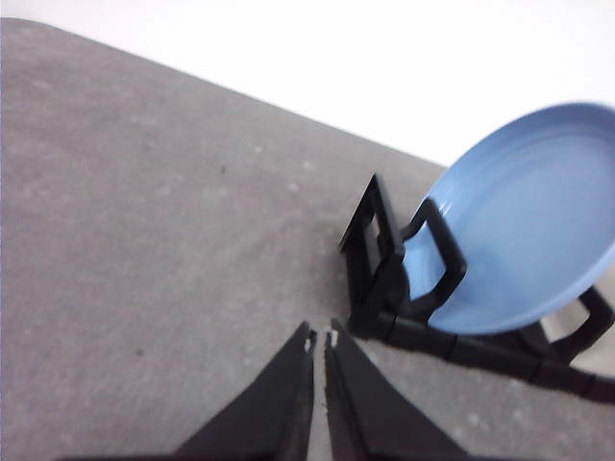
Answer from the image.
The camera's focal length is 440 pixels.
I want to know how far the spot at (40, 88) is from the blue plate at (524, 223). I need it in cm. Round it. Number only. 49
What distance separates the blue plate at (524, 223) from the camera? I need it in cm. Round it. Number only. 34
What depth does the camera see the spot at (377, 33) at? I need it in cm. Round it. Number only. 65
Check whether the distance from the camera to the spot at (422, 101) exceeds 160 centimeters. No
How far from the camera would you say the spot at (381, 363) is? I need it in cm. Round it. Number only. 31
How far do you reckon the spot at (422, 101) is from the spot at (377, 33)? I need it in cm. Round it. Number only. 13
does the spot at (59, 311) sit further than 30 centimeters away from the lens No
